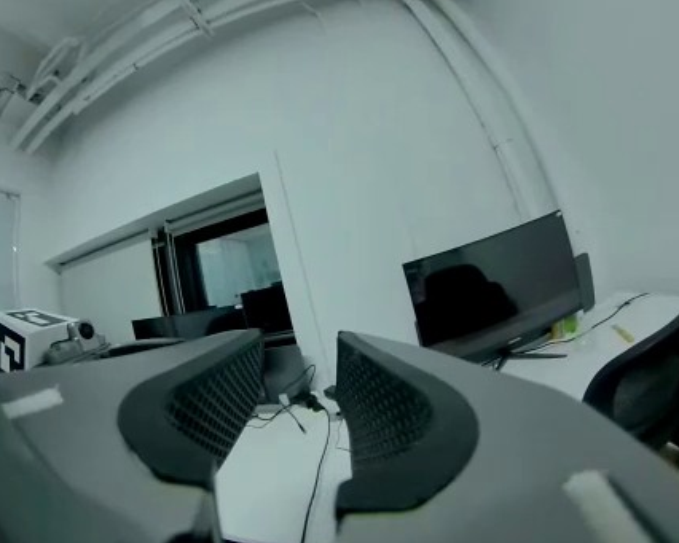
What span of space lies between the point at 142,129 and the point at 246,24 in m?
1.010

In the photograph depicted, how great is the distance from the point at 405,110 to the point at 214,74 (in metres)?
1.156

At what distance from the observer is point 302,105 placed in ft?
3.264

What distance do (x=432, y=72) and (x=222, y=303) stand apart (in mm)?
1708

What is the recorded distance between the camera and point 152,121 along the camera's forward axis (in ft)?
3.468

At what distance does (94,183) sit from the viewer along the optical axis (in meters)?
1.105

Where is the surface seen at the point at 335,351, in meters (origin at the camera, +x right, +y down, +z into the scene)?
(-0.013, 0.339, 1.032)

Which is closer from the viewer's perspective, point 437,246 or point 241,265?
point 437,246

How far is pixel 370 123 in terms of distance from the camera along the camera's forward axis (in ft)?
3.218

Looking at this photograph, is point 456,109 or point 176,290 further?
point 176,290

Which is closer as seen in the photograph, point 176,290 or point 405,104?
point 405,104

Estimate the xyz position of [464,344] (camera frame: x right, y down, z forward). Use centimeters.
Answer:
(41.0, 24.8, 77.4)

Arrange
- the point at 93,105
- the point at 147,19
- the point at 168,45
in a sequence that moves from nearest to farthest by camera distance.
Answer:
the point at 147,19, the point at 168,45, the point at 93,105

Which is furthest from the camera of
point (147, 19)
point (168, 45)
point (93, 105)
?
point (93, 105)

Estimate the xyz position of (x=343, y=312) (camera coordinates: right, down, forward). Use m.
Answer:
(0.018, 0.174, 1.025)

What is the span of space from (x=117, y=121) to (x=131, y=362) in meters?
2.131

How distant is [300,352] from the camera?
937mm

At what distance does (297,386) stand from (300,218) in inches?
27.29

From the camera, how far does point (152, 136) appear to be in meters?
1.058

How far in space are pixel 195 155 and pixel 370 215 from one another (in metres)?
0.976

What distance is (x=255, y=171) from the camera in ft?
3.315

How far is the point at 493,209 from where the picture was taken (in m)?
0.971

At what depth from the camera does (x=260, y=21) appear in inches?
38.74
